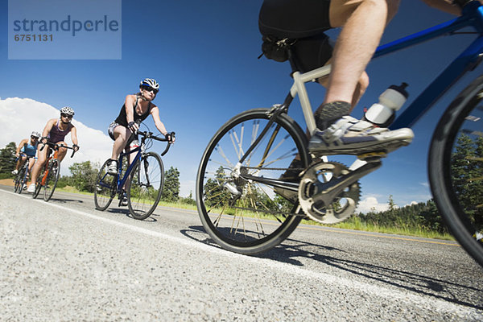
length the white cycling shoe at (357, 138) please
0.33m end to end.
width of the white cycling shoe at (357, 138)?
Looks like 0.12m.
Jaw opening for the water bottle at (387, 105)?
Maybe 0.07m.
